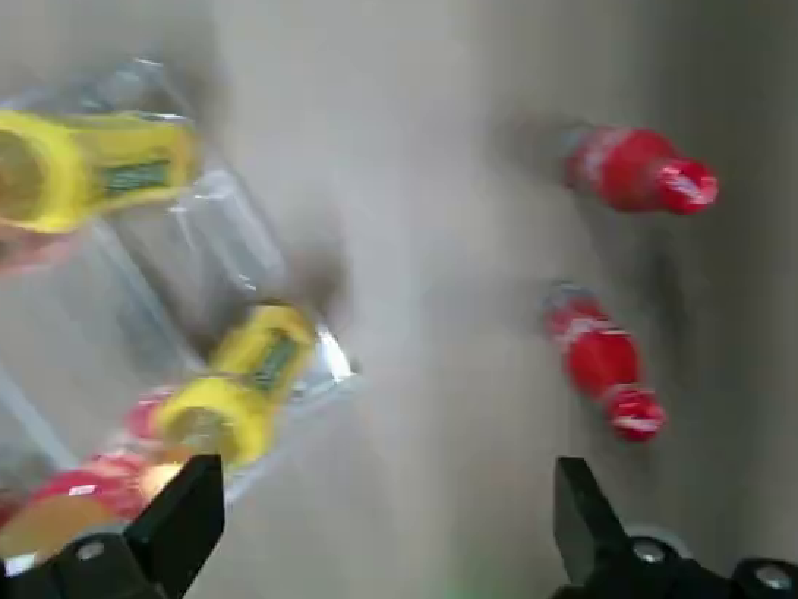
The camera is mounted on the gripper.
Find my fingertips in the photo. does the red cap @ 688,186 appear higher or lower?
higher
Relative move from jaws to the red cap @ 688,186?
right 14.3 centimeters; up 8.2 centimeters; forward 15.0 centimeters
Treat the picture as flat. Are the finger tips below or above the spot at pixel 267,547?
above
